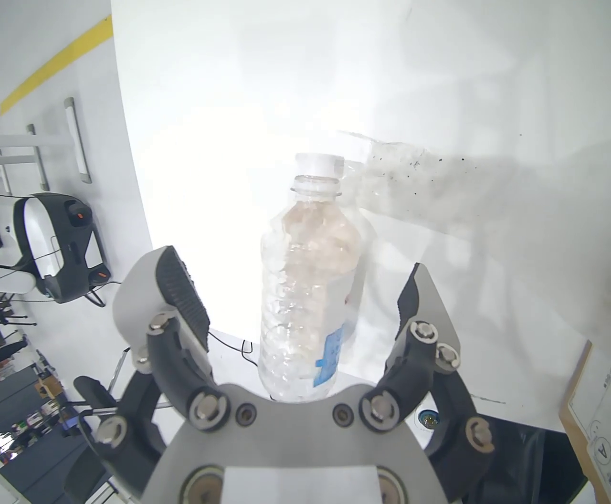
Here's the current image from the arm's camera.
From this vantage point, how far off is the spot at (379, 158), in inches? Number only. Answer: 6
How far does the spot at (413, 334) lie from the point of view of this shot, in inches? Number only. Answer: 3
Which is nearest the camera out of the spot at (252, 206) and the spot at (73, 454)? Answer: spot at (252, 206)
Which one is deeper in the image, the spot at (480, 42) or the spot at (65, 357)? Answer: spot at (65, 357)
what depth is the spot at (416, 192) at
Answer in inches. Number only. Answer: 6
